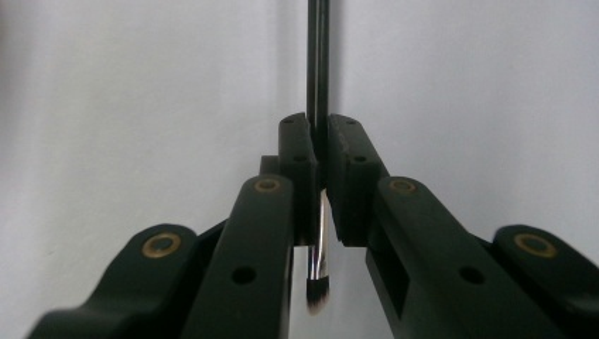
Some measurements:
<question>Please tell me the depth of the point at (287, 45) as seen from the camera.</question>
<answer>13 centimeters</answer>
<question>What's the distance from my viewpoint to the point at (36, 212)?</question>
<answer>13 centimeters</answer>
<question>Hey, which is nearer the camera, the point at (524, 65) or the point at (168, 259)?</question>
<answer>the point at (168, 259)</answer>
<question>Work out which of the point at (167, 283) and the point at (34, 284) is closer to the camera.</question>
<answer>the point at (167, 283)</answer>
<question>Estimate the distance that separates the point at (222, 211) and the point at (167, 283).</question>
<answer>7 centimeters</answer>
<question>Could you estimate how far the point at (222, 211) is from the camera?</question>
<answer>13 centimeters</answer>
<question>Kindly provide the distance between the point at (34, 284) and the point at (36, 212).</question>
<answer>3 centimeters</answer>
